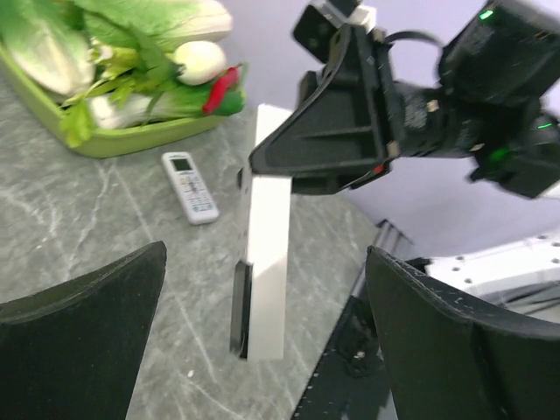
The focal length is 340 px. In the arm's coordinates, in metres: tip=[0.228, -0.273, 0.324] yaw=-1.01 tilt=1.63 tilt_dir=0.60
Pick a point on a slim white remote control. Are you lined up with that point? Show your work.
Slim white remote control: pixel (197, 201)
Going straight down, the gripper lands at: (117, 409)
Offset right in the picture: about 0.019 m
Offset up in the picture: about 0.279 m
Picture right, in the arm's axes = (cos(yaw), sin(yaw)) = (cos(-1.01), sin(-1.01)) = (0.532, -0.847)
Picture up, in the arm's axes = (-sin(yaw), cos(yaw)) = (0.847, 0.532)
Move = offset right * picture right + offset up * picture up = 0.019 * (0.532, -0.847) + 0.279 * (0.847, 0.532) = (0.246, 0.132) m
Goal = tip + move = (0.228, -0.273) + (0.246, 0.132) = (0.474, -0.141) m
Distance to move = sqrt(0.246^2 + 0.132^2) = 0.279 m
Lined up (within 0.02 m)? 0.279 >= 0.02, so no
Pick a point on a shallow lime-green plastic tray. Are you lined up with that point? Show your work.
Shallow lime-green plastic tray: pixel (108, 143)
Going straight down, the gripper lands at: (117, 409)
Offset right in the picture: about -0.122 m
Offset up in the picture: about 0.288 m
Picture right, in the arm's axes = (cos(yaw), sin(yaw)) = (cos(-1.01), sin(-1.01)) = (0.532, -0.847)
Picture up, in the arm's axes = (-sin(yaw), cos(yaw)) = (0.847, 0.532)
Move = offset right * picture right + offset up * picture up = -0.122 * (0.532, -0.847) + 0.288 * (0.847, 0.532) = (0.179, 0.257) m
Goal = tip + move = (0.228, -0.273) + (0.179, 0.257) = (0.407, -0.016) m
Distance to move = sqrt(0.179^2 + 0.257^2) = 0.313 m
Lined up (within 0.02 m)? 0.313 >= 0.02, so no
